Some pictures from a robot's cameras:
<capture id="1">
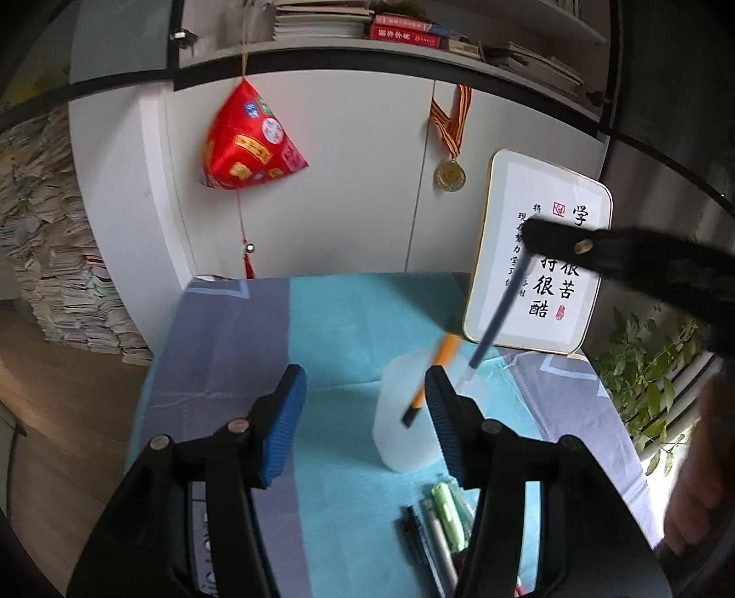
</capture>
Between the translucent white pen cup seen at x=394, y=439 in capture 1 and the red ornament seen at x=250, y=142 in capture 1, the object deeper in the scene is the red ornament.
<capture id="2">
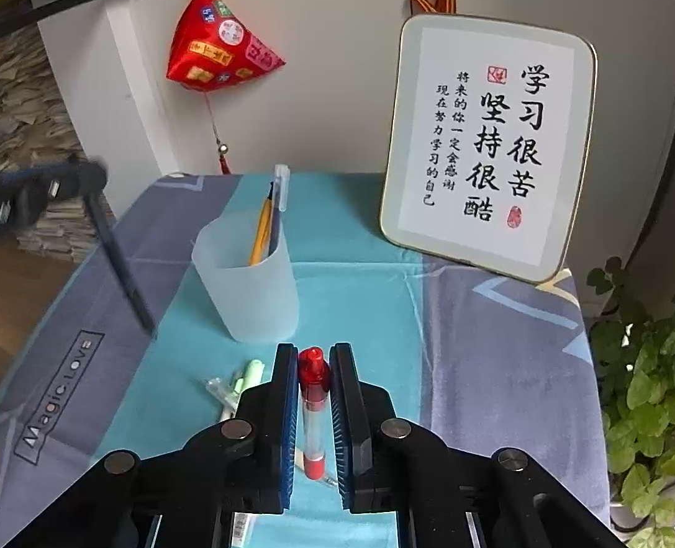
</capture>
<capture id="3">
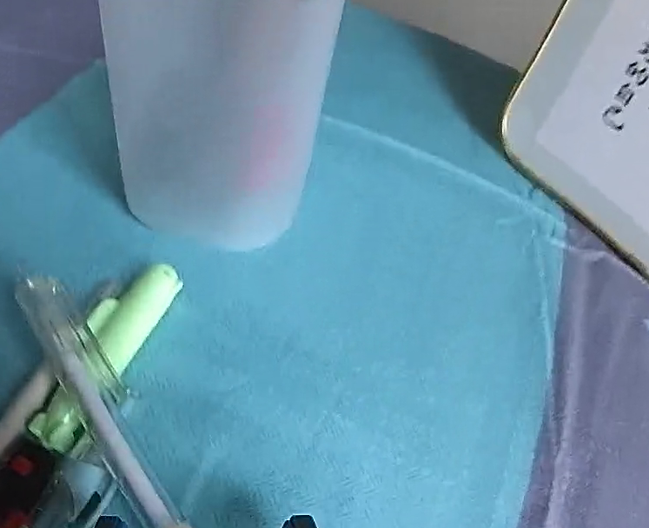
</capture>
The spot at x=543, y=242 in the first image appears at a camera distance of 10.4 cm.
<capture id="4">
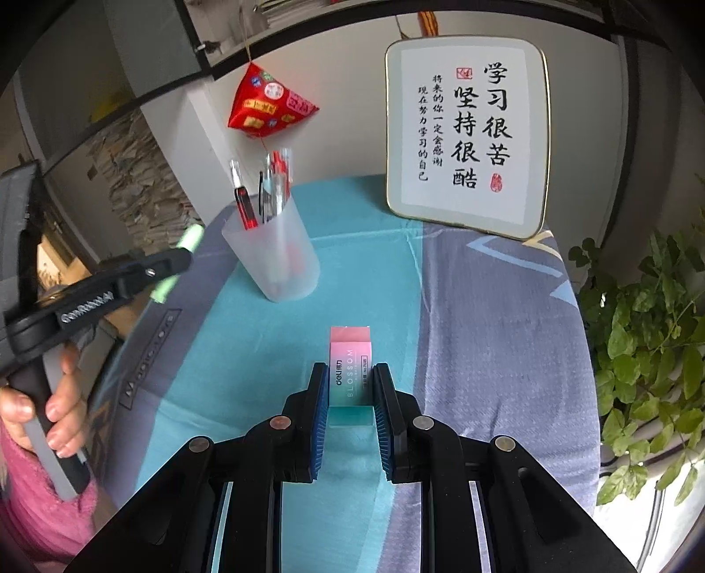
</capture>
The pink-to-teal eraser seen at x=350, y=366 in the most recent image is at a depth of 12.0 cm.
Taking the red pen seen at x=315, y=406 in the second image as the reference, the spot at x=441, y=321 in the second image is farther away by 20.0 cm.
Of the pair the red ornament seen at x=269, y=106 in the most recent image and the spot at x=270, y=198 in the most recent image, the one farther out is the red ornament seen at x=269, y=106 in the most recent image.
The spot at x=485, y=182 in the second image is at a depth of 33.3 cm.
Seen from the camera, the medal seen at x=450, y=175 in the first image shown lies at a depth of 52.2 cm.
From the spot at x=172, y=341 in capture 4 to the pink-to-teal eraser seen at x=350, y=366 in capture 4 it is 29.0 cm.
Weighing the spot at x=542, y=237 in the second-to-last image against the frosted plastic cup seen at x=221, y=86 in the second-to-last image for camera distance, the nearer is the frosted plastic cup seen at x=221, y=86 in the second-to-last image.
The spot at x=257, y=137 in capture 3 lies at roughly 15.4 cm from the camera.
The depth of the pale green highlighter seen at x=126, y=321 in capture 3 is 14.7 cm.
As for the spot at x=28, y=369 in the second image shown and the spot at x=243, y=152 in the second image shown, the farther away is the spot at x=243, y=152 in the second image shown.
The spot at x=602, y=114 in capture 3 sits 23.5 cm from the camera.
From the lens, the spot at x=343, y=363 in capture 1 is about 30.0 cm away.
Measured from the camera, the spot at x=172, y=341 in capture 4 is 29.4 cm away.
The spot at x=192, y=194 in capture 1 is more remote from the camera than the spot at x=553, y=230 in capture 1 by 37.6 cm.
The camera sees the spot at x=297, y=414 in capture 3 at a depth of 15.1 cm.
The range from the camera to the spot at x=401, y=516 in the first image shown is 18.2 cm.
